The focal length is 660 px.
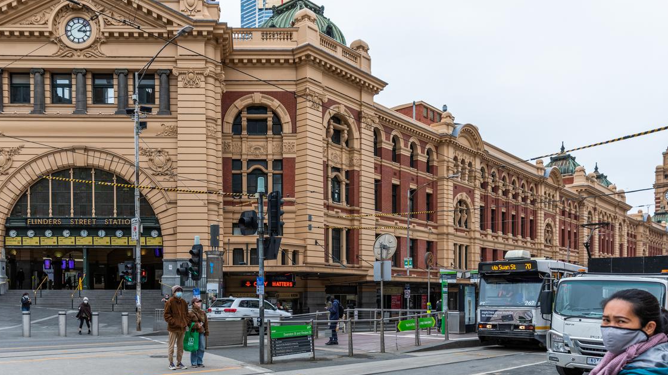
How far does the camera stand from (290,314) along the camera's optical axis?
1166 inches

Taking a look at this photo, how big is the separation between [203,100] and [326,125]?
7.81m

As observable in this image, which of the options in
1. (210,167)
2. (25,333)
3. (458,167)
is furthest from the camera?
(458,167)

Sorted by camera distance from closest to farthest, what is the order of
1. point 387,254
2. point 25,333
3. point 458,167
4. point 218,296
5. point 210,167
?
point 387,254 → point 25,333 → point 218,296 → point 210,167 → point 458,167

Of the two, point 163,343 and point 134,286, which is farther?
point 134,286

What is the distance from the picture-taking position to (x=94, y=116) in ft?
115

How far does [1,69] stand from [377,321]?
23.5 meters

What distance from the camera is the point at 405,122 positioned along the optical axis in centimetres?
4653

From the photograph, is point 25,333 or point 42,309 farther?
point 42,309

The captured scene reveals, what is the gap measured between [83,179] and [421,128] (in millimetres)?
23905

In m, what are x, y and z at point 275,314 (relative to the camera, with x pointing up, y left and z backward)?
(-5.52, 2.52, -28.84)

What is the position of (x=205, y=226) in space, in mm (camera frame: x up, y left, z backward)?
(-2035, 6743, -34942)

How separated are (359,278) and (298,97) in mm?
11683

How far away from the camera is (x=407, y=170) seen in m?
47.5

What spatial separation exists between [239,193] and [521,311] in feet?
68.8

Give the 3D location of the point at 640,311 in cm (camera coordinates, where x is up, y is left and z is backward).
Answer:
(-67, -166, -354)

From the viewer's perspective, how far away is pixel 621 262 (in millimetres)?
19723

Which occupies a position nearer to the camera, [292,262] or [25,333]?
[25,333]

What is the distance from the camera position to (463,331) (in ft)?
81.1

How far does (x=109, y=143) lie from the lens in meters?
35.2

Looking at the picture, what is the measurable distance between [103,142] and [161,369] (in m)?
23.4

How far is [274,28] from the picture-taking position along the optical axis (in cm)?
3847

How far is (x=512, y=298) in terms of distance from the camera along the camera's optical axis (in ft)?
66.9
